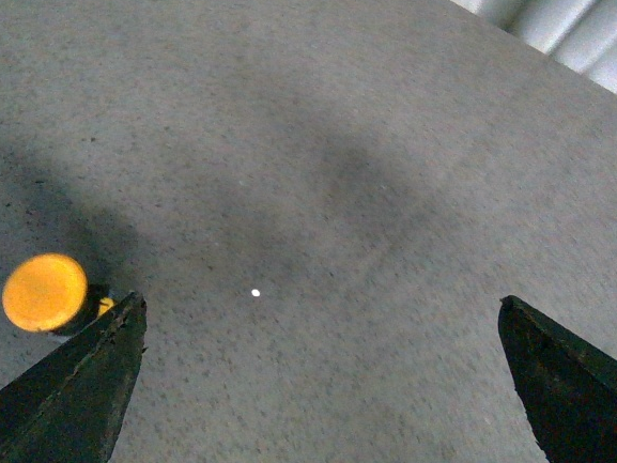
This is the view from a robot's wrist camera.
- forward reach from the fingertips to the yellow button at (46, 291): 3.2 inches.
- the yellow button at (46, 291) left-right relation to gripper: Left.
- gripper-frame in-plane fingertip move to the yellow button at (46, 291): 4.9 inches left, 2.6 inches down.
